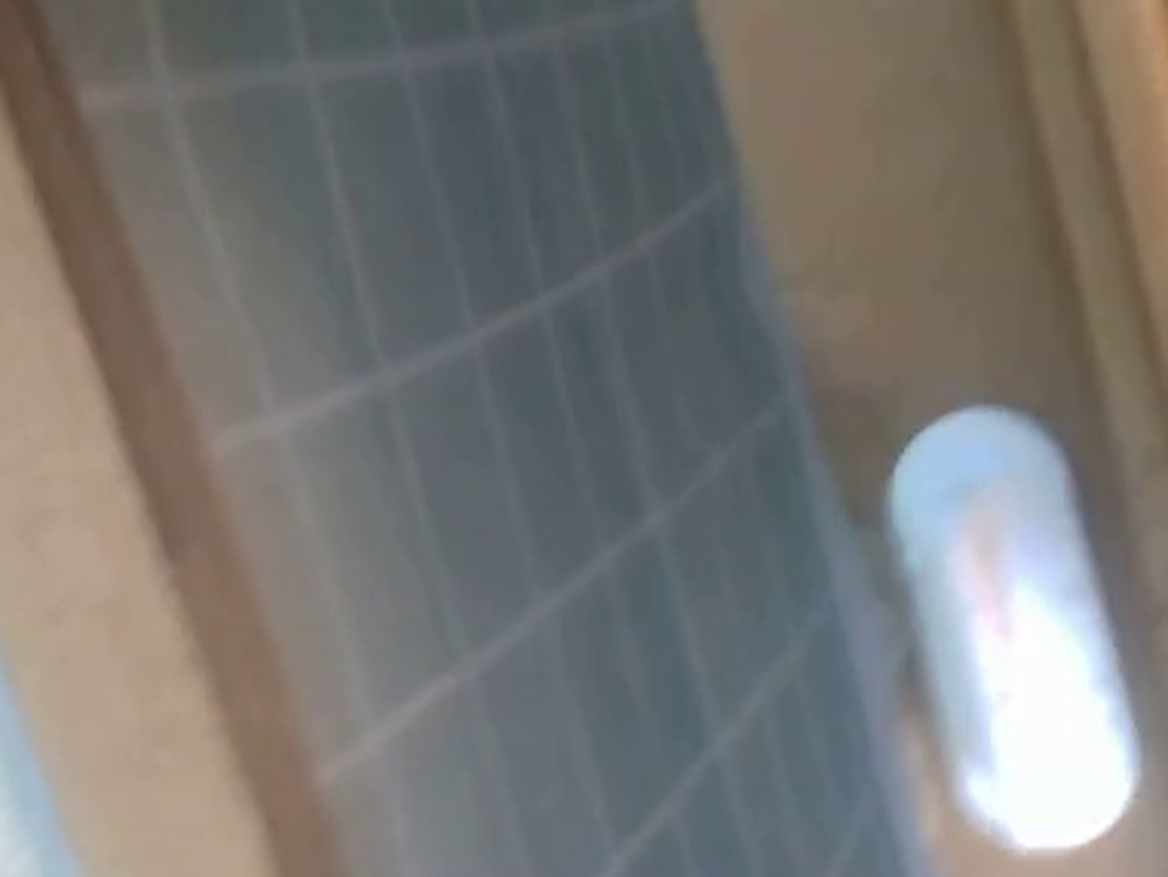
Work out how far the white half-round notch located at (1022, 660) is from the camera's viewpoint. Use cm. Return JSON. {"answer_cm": 16.1}
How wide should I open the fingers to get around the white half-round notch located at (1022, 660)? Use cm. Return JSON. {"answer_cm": 1.7}
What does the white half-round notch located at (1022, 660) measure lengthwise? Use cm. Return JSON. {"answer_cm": 4.0}
